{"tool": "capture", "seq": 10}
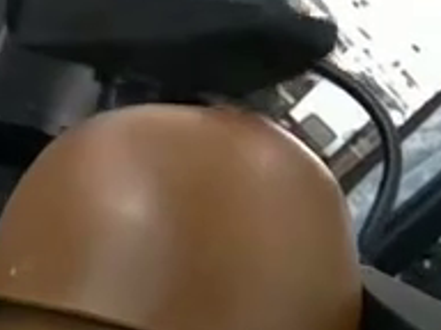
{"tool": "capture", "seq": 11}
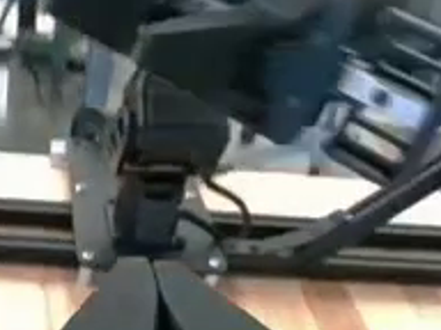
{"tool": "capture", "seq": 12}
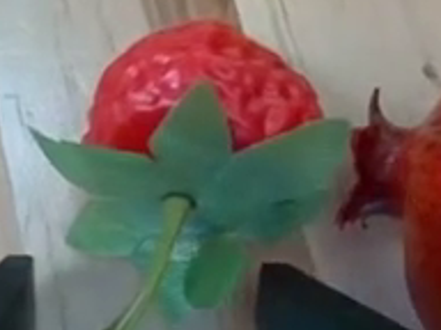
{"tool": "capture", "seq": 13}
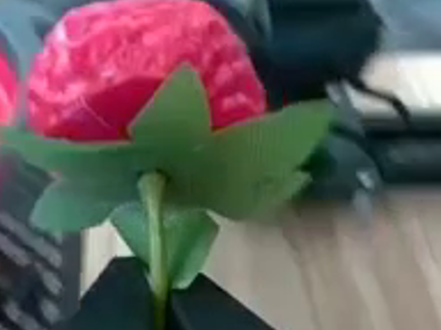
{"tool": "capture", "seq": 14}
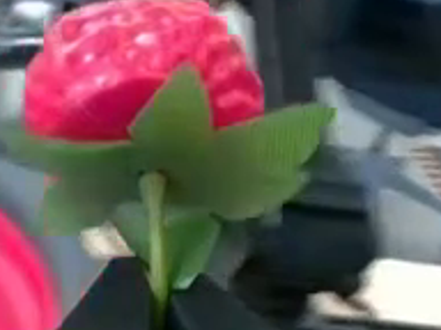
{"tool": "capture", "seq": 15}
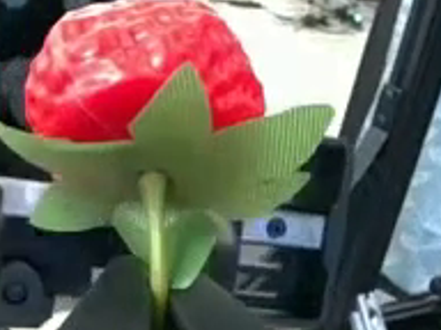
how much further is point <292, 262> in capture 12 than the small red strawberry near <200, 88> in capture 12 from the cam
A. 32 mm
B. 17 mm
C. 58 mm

A. 32 mm

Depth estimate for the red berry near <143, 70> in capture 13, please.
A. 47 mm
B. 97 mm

B. 97 mm

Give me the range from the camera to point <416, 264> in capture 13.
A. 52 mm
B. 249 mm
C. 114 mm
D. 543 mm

D. 543 mm

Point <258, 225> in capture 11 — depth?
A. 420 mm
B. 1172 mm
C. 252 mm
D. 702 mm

D. 702 mm

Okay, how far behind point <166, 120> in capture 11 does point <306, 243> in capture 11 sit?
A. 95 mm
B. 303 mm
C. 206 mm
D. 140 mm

A. 95 mm

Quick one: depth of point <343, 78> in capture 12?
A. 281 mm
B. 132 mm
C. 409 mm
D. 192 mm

B. 132 mm

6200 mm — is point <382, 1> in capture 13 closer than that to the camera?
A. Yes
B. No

A. Yes

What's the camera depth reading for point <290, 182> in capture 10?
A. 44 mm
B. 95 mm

B. 95 mm

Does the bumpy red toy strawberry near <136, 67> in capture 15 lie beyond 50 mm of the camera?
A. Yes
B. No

A. Yes

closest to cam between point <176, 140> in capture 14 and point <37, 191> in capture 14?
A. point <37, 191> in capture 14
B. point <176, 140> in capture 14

B. point <176, 140> in capture 14

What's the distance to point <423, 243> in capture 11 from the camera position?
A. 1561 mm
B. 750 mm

B. 750 mm

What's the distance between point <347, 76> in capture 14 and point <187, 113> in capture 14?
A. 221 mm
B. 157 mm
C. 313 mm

B. 157 mm

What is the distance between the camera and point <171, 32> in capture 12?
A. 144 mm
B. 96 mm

B. 96 mm

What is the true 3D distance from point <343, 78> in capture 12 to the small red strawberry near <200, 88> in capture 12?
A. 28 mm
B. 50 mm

B. 50 mm

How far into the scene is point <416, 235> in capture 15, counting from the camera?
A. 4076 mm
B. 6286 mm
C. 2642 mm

C. 2642 mm

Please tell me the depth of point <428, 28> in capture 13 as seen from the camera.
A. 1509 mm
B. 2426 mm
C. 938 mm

B. 2426 mm

